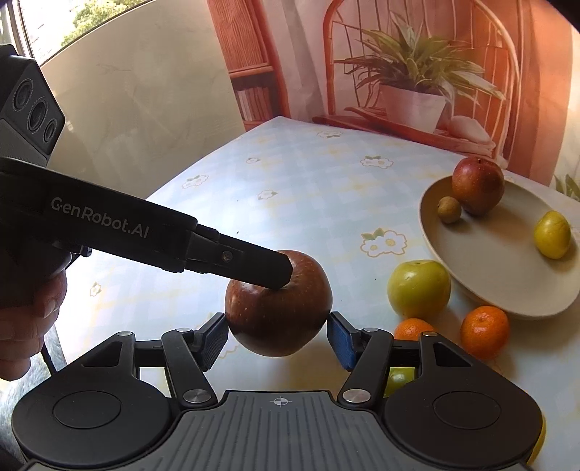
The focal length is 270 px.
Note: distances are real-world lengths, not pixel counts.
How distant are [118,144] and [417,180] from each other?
103.9cm

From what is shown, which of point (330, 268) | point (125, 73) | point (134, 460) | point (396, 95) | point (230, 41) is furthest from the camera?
point (125, 73)

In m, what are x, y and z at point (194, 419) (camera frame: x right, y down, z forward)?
(-0.018, 0.036, 0.049)

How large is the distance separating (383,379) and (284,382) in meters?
0.13

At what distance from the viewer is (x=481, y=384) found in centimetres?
5.1

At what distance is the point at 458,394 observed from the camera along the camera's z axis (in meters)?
0.05

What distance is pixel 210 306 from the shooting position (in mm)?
245

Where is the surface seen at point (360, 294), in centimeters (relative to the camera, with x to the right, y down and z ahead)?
(7.1, 3.4, 21.9)

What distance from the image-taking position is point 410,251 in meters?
0.24

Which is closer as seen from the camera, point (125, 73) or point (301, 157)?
point (301, 157)

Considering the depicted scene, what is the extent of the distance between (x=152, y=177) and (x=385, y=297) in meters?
1.07

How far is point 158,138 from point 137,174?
0.595ft

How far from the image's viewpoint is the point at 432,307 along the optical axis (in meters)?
0.16

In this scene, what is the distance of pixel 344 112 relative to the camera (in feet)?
1.87

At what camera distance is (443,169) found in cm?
32.1

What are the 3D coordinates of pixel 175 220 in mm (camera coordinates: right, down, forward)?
(-32, -11, 83)

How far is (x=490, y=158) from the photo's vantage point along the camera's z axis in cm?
38.8

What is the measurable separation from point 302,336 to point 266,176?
0.30m

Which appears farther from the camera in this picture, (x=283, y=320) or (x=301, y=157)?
(x=301, y=157)

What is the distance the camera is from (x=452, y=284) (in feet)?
0.65

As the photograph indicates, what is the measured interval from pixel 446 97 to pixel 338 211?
36.1cm

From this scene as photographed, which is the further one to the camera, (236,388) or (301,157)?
(301,157)

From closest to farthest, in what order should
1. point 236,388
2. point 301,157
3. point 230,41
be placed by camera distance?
point 236,388
point 301,157
point 230,41
